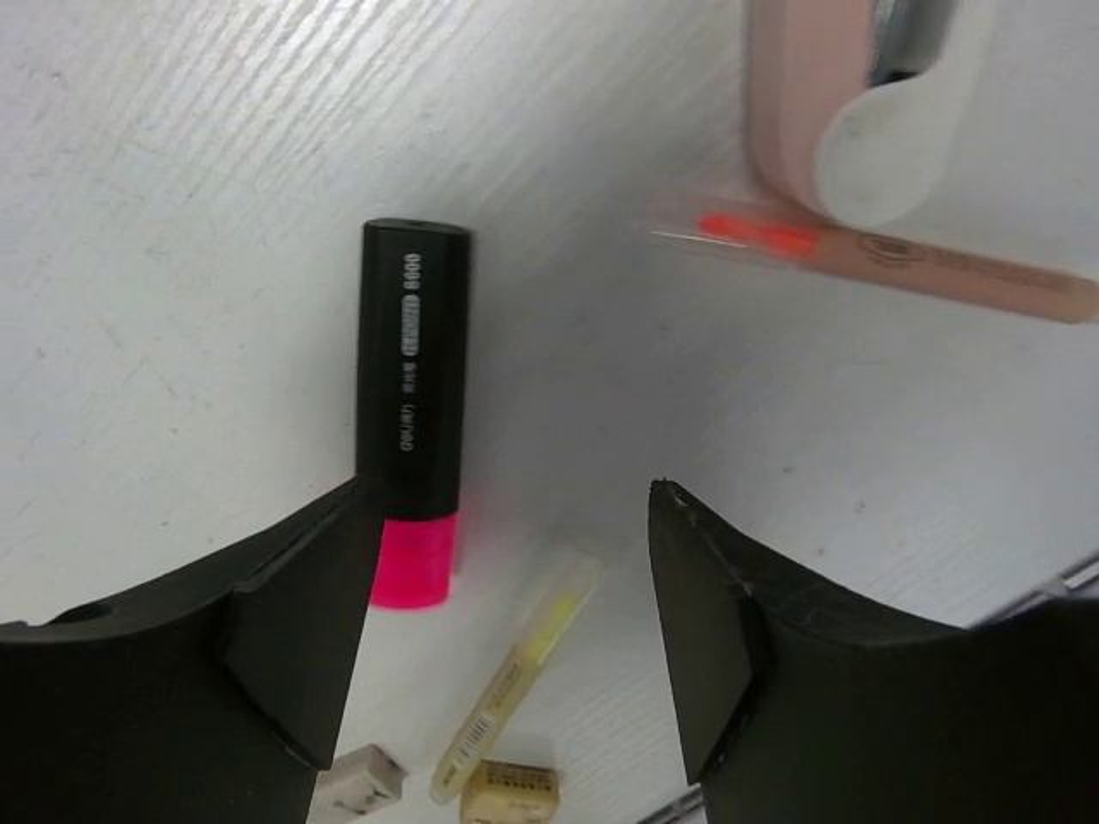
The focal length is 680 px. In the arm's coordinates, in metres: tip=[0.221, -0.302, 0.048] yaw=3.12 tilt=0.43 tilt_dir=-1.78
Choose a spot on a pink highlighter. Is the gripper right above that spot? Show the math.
Pink highlighter: pixel (414, 316)
Where the gripper would land: (506, 424)
Offset right in the picture ≈ -0.020 m
Offset up in the picture ≈ 0.035 m
Picture right, in the arm's axes = (cos(yaw), sin(yaw)) = (cos(3.12), sin(3.12)) = (-1.000, 0.022)
Picture up, in the arm's axes = (-sin(yaw), cos(yaw)) = (-0.022, -1.000)
Move = offset right × picture right + offset up × picture up = -0.020 × (-1.000, 0.022) + 0.035 × (-0.022, -1.000) = (0.019, -0.035) m
New position = tip + move = (0.221, -0.302) + (0.019, -0.035) = (0.240, -0.337) m
Distance to move = √(0.019² + (-0.035)²) = 0.040 m
Lined up (within 0.02 m)? 0.040 ≥ 0.02, so no
